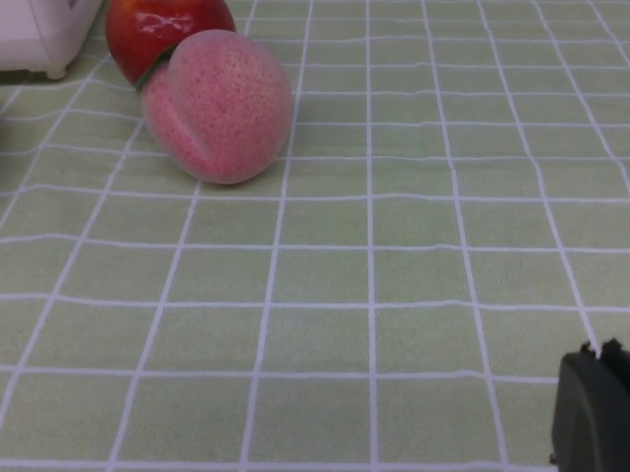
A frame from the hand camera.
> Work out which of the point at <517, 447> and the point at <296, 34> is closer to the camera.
the point at <517, 447>
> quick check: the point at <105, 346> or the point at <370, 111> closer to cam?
the point at <105, 346>
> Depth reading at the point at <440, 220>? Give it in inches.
~12.9 inches
